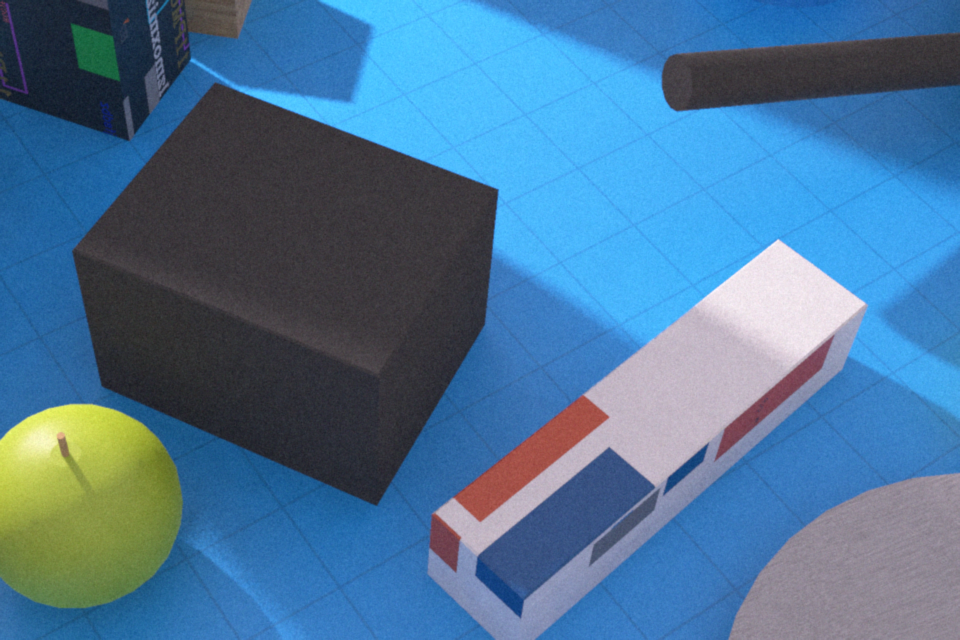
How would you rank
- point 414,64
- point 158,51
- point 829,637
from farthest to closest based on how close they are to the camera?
1. point 414,64
2. point 158,51
3. point 829,637

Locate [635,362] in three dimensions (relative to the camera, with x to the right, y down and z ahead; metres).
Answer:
(0.054, 0.015, 0.544)

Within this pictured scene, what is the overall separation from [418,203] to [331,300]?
5.2 cm

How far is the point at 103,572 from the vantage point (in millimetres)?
484

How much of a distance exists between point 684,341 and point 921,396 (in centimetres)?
10.6

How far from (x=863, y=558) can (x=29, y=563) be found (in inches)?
10.73

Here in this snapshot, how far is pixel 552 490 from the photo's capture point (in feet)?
1.673

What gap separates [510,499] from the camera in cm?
50.7

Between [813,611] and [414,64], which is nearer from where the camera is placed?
[813,611]

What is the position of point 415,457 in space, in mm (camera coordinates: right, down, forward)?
(-23, 49, 563)

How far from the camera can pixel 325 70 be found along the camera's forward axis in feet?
2.246

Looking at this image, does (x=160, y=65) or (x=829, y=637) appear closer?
(x=829, y=637)

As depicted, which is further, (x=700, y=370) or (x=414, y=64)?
(x=414, y=64)

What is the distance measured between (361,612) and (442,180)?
14.9cm

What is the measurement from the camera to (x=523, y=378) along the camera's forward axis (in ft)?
1.928

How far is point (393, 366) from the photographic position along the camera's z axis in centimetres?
50.0

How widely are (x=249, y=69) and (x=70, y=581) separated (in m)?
0.276

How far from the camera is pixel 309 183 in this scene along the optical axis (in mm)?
537

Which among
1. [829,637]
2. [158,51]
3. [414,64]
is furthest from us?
[414,64]

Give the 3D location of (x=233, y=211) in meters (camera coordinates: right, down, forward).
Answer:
(-0.083, -0.036, 0.527)

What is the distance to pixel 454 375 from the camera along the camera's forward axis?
585mm

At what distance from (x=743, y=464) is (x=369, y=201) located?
0.166 metres

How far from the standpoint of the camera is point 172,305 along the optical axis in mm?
511
